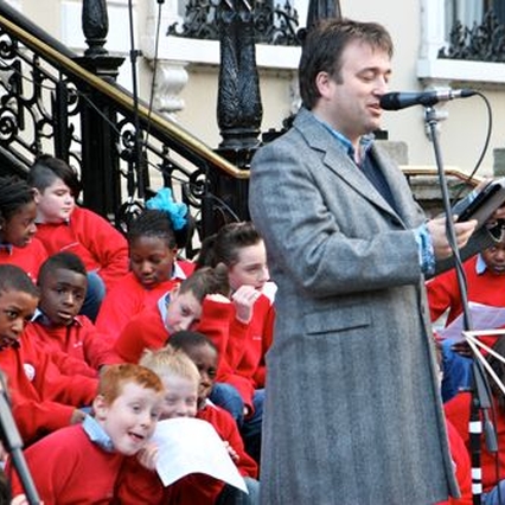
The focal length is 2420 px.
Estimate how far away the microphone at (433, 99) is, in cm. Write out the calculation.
Edges: (379, 99), (475, 94)
Physical span parallel to the image plane ≈ 28.2 cm
Span in pixels = √((475 - 379)² + (99 - 94)²) = 96 px
Distance from the camera = focal length × physical span / span in pixels = 2420 × 28.2 / 96 = 710.9 cm
